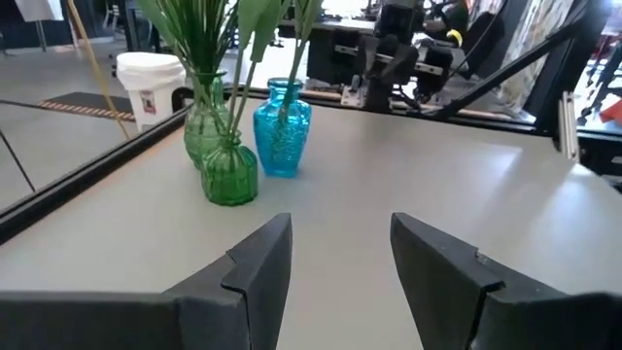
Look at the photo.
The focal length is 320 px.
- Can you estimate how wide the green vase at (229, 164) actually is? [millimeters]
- 64 mm
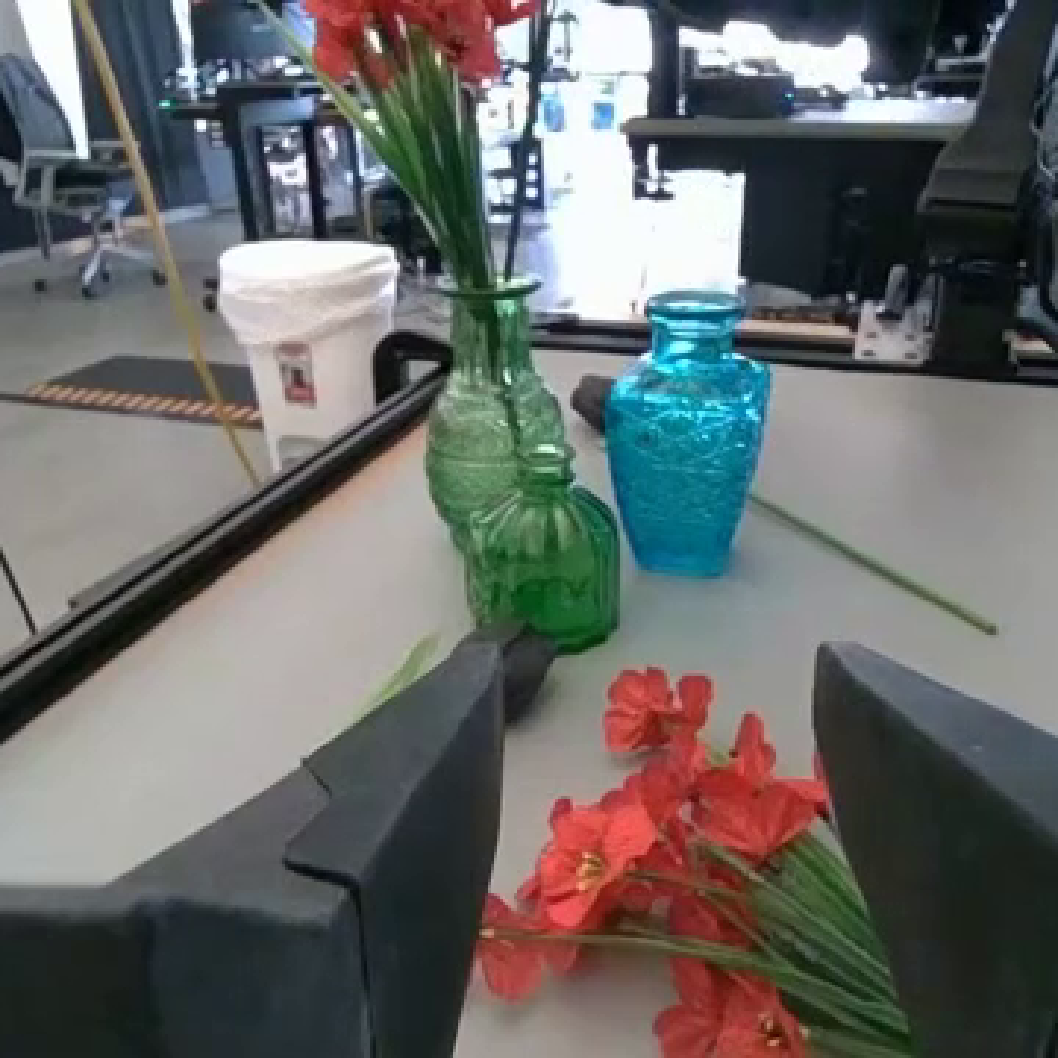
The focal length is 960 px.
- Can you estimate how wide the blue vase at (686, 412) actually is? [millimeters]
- 71 mm
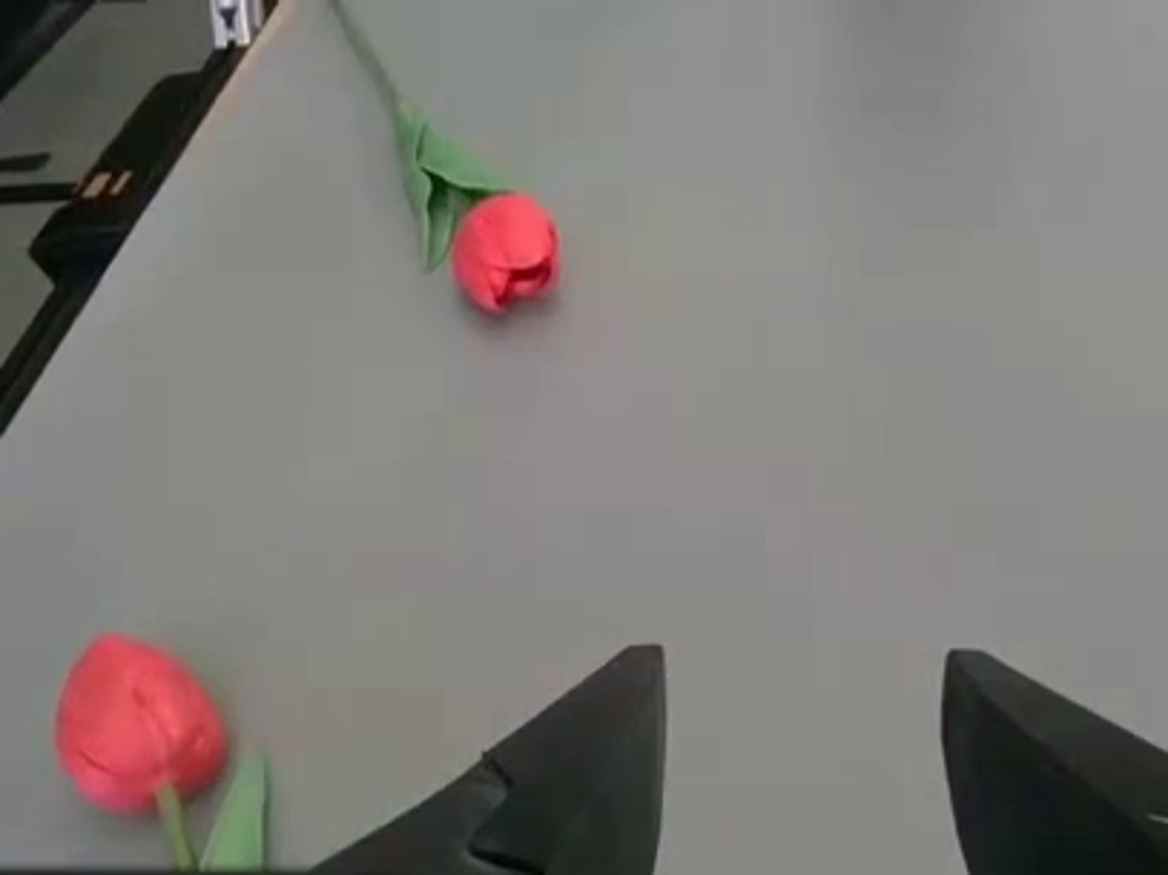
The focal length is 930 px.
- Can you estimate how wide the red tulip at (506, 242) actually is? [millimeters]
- 38 mm
